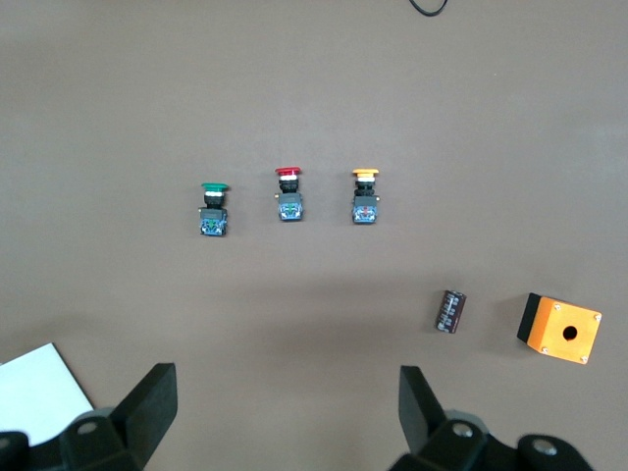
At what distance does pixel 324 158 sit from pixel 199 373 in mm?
399

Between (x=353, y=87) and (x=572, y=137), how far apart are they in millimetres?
345

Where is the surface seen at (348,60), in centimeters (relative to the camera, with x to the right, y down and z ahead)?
(4.9, -26.8, 57.4)

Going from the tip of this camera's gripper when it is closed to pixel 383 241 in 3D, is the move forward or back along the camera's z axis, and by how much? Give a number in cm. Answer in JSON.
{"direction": "forward", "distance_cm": 43.1}

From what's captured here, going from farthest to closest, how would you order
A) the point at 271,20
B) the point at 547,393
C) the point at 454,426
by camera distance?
the point at 547,393, the point at 271,20, the point at 454,426

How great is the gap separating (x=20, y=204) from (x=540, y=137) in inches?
32.40

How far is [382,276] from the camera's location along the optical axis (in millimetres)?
599

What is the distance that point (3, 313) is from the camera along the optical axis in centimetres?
61.4

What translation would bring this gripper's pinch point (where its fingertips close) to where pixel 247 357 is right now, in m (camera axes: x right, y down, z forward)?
(-0.100, 0.135, 0.449)

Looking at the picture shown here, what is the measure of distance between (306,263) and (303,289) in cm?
4.3

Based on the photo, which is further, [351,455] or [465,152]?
[351,455]

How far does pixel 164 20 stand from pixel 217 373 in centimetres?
55.9

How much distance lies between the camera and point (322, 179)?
589 millimetres

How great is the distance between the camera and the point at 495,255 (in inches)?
23.36

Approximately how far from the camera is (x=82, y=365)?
61.8cm

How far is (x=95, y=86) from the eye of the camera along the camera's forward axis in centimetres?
58.3

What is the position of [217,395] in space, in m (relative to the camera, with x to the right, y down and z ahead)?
(-0.162, 0.260, 0.618)

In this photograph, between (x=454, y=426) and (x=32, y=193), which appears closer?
(x=454, y=426)

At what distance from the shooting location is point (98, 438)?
102 mm

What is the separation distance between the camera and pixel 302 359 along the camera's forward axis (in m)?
0.611

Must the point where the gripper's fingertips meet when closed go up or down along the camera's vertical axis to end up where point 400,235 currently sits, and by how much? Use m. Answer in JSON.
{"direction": "up", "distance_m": 0.063}

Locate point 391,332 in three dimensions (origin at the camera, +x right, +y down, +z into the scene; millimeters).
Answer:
(119, 152, 605)

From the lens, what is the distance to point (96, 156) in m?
0.592

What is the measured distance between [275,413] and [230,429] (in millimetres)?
80

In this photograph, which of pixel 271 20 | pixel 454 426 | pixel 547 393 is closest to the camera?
pixel 454 426

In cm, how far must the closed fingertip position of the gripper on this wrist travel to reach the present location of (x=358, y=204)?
42.2

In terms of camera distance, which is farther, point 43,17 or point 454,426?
point 43,17
